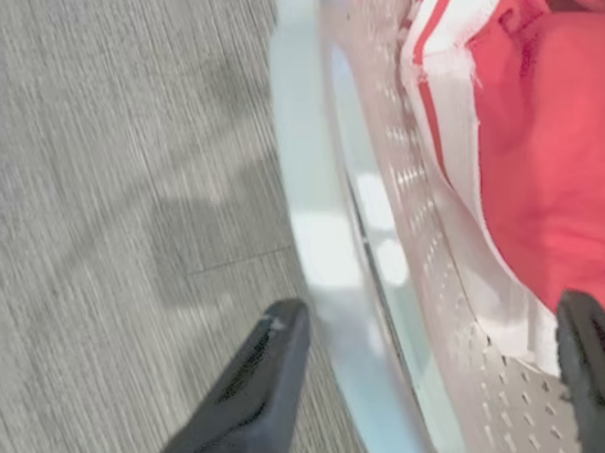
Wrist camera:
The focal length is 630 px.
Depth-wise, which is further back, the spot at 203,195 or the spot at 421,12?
The spot at 203,195
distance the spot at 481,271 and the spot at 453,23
3in
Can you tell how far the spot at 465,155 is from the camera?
8in
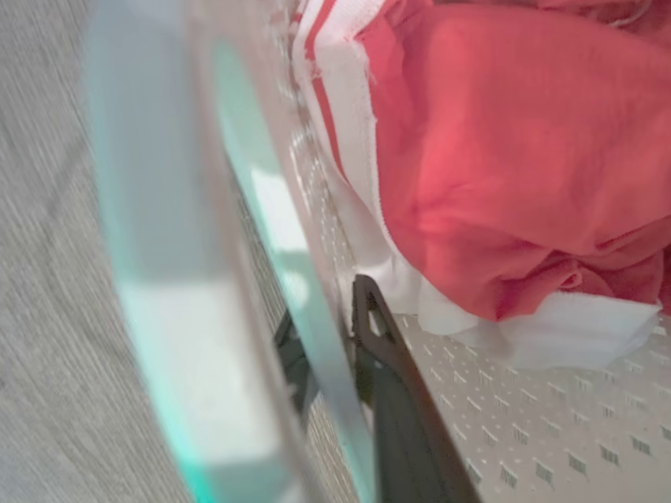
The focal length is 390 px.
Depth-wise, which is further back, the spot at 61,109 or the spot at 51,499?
The spot at 51,499
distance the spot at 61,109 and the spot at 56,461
10in
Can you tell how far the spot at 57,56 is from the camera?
8in
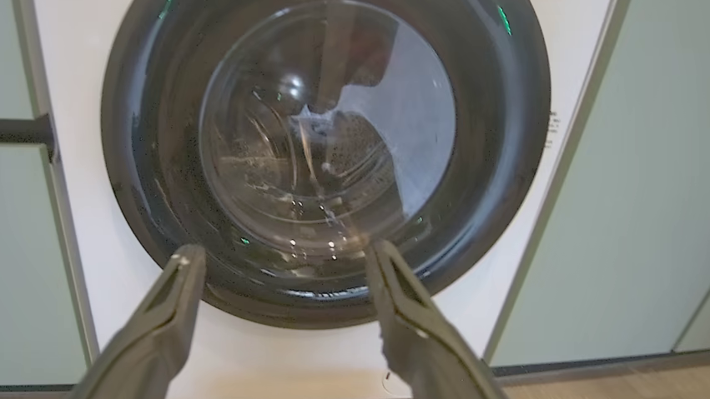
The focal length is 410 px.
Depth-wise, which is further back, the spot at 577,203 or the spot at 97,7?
The spot at 577,203
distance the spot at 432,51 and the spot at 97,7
14in
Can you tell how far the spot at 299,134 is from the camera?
19in
